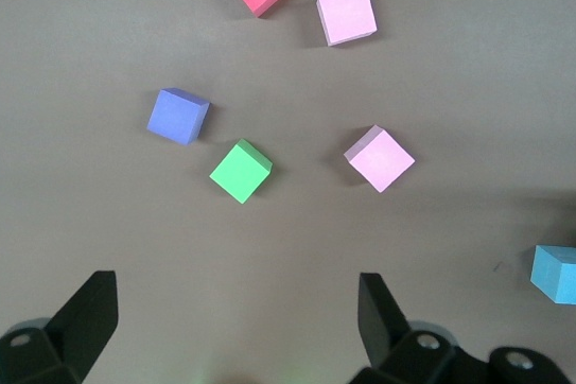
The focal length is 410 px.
Query: If a tool must reach the green block at (244, 168) from the side facing the pink cube at (377, 155), is that left or right, from the camera's view?
A: right
B: left
Result: A
Query: Which direction of camera yaw, right or left, would bring the pink cube at (377, 155) closer to the middle of the image?
A: right
B: left
Result: A
